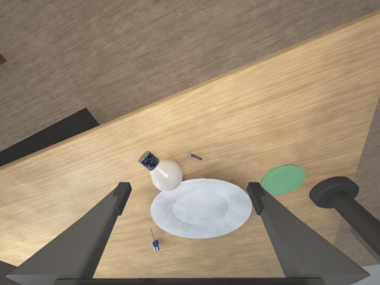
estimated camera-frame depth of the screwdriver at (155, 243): 43.7 cm.
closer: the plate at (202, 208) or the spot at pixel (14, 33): The plate at (202, 208).
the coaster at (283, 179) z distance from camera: 30.9 cm.
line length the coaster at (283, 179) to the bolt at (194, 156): 20.7 cm.
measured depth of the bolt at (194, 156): 26.8 cm.
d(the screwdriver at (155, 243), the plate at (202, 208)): 21.2 cm.
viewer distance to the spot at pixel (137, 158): 27.8 cm.
